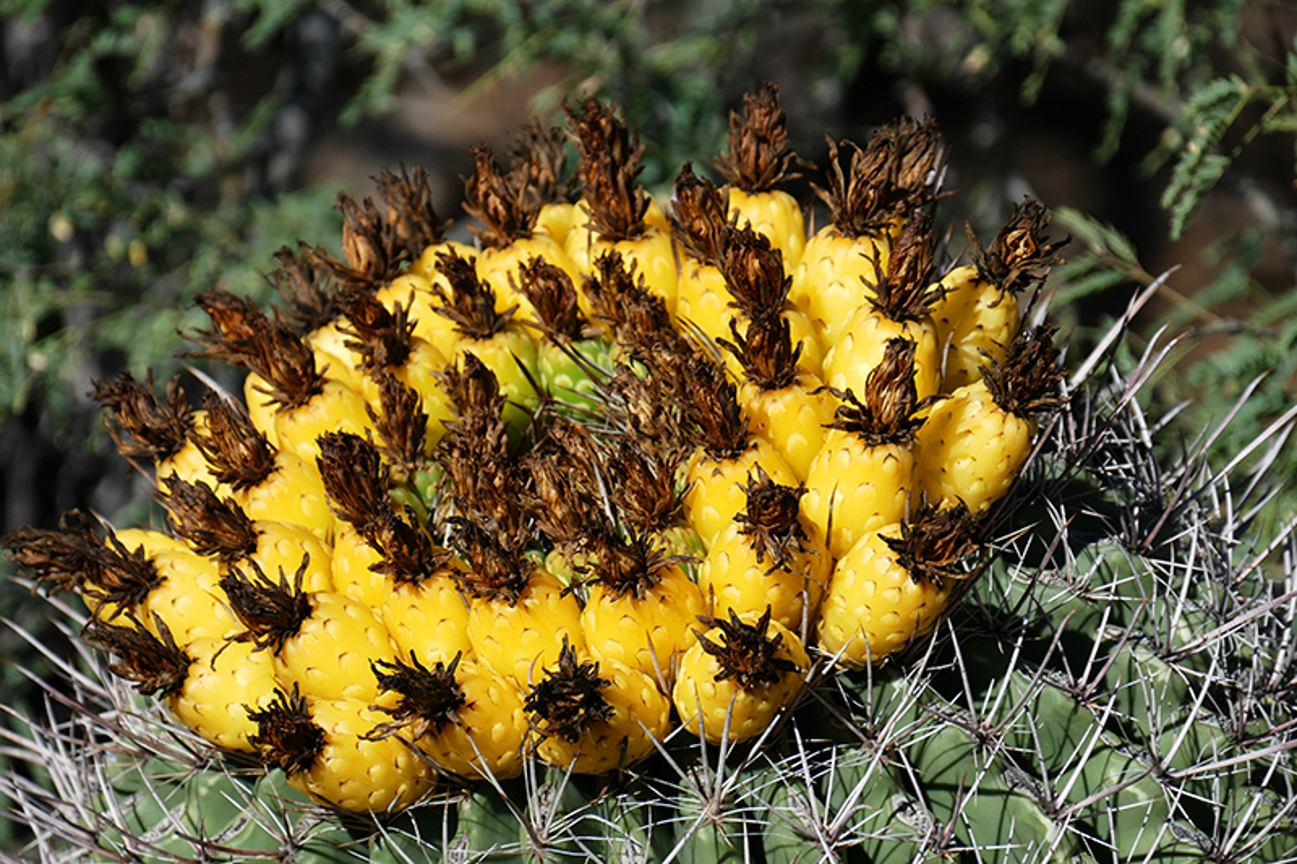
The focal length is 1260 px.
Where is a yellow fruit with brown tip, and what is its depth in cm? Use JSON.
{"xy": [738, 678], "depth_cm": 31.1}
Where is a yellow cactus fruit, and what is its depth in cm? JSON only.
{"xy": [989, 425], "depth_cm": 32.7}
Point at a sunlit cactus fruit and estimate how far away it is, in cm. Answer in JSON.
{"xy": [595, 714], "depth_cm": 31.1}
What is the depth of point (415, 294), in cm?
40.4
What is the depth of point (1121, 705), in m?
0.345
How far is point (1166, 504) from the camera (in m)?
0.398
